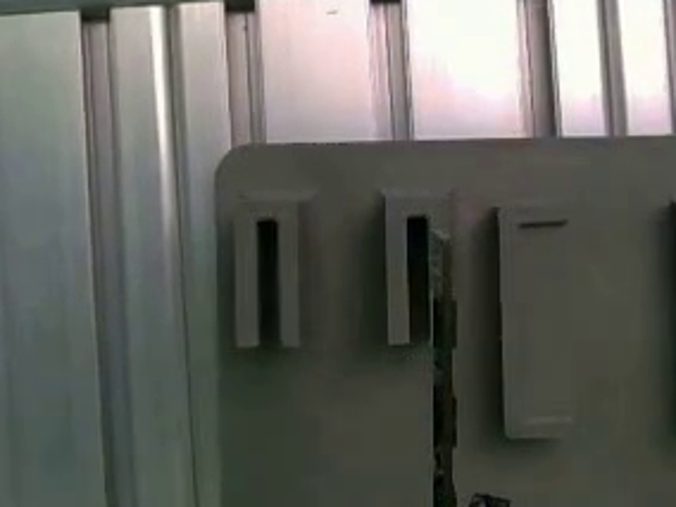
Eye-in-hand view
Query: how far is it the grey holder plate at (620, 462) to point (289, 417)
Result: Around 8.7 cm.
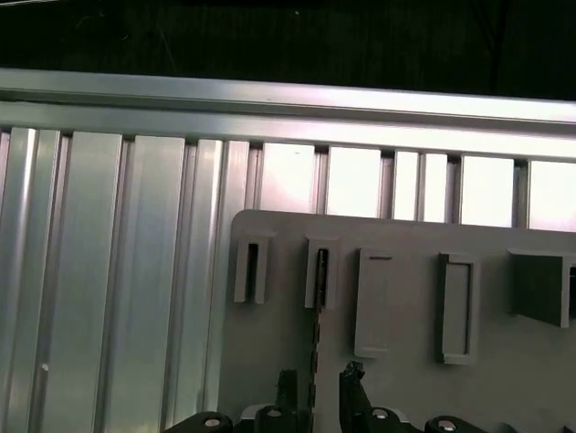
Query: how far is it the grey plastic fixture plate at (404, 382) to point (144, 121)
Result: Around 21.5 cm.
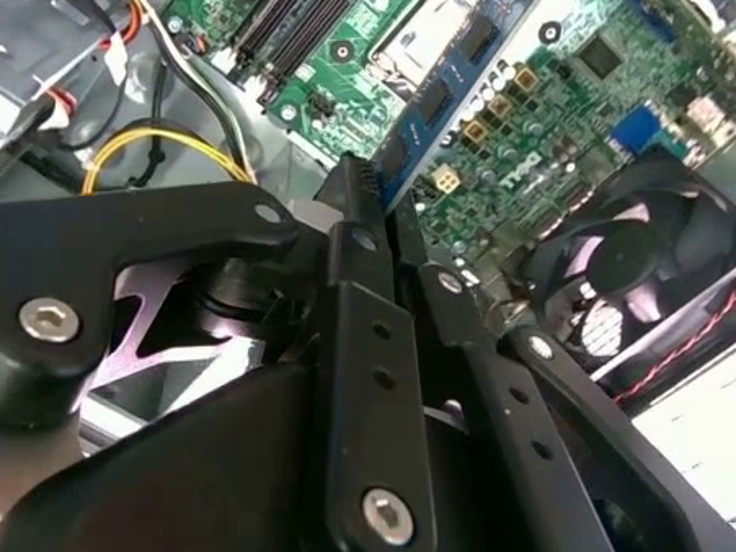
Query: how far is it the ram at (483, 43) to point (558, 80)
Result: Around 22.1 cm.
